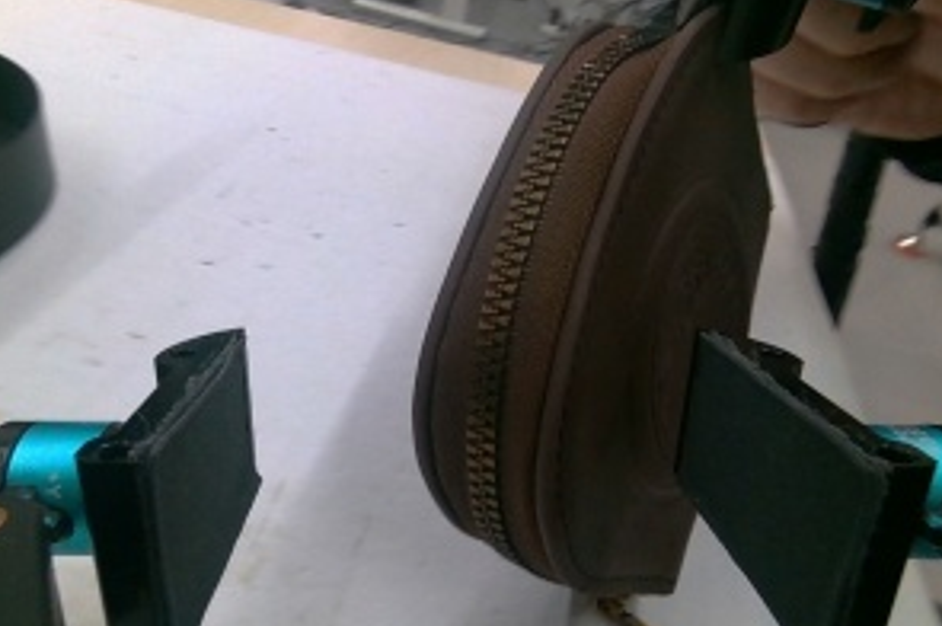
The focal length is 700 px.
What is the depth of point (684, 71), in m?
0.093
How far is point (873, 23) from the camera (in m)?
0.180
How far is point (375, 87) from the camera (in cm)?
36.4
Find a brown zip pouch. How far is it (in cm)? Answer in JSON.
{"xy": [611, 250], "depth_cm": 10.3}
